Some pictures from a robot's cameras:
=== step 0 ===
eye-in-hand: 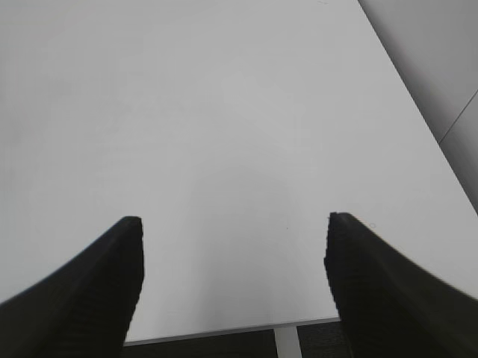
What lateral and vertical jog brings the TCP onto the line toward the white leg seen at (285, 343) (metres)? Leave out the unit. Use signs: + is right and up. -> +0.045, -0.206
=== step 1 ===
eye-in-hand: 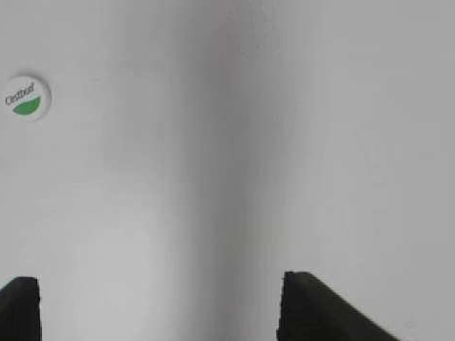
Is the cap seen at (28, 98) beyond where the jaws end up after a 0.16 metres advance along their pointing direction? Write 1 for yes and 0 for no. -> 1
